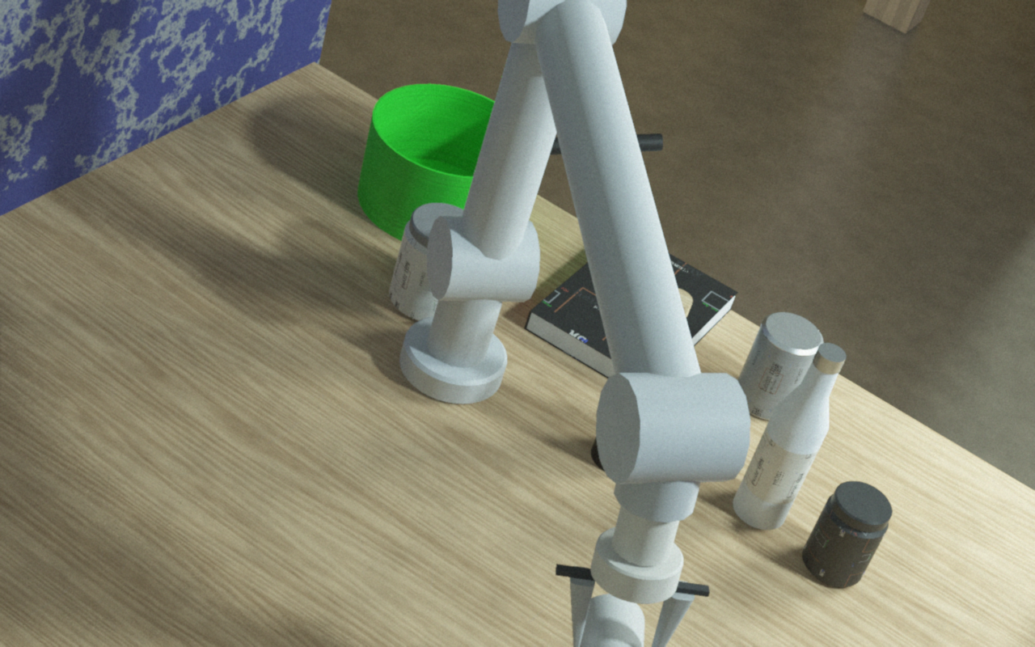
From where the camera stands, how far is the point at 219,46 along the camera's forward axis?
7.257ft

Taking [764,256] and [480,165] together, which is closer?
[480,165]

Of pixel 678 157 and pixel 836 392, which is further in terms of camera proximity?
pixel 678 157

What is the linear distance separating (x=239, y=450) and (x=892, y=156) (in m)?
2.464

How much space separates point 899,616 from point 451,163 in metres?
0.837

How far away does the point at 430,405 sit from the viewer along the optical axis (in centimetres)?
194.5

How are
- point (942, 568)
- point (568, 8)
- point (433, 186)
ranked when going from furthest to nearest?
point (433, 186) → point (942, 568) → point (568, 8)

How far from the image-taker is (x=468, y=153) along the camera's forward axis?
229.4cm

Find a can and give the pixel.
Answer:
(777, 361)

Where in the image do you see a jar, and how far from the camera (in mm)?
[847,534], 1827 mm

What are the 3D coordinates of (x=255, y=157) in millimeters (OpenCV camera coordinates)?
(-329, -208, 2224)

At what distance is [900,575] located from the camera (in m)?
1.918

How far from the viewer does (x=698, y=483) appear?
1.456 meters

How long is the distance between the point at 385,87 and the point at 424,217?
1701 millimetres

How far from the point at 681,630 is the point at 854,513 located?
21.9 cm

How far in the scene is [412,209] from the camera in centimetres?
213.1

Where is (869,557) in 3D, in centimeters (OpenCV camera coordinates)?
(36.8, 24.5, 185.5)

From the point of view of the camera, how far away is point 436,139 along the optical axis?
229.0 cm

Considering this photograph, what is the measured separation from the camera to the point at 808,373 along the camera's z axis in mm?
1820
